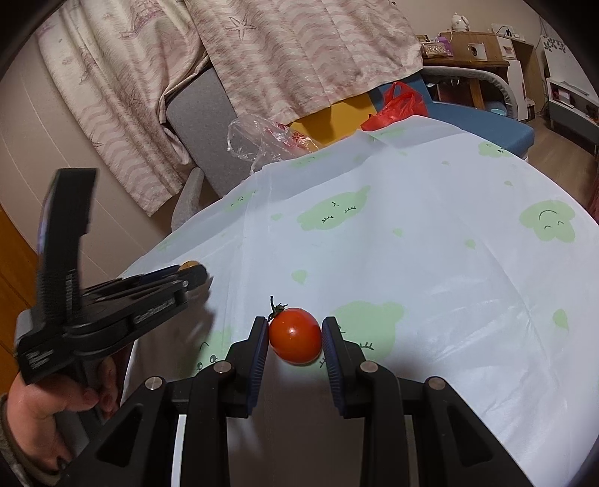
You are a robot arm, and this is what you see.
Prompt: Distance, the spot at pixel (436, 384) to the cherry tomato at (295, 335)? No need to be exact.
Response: 72 mm.

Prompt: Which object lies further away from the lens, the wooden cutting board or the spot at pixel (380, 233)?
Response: Not found.

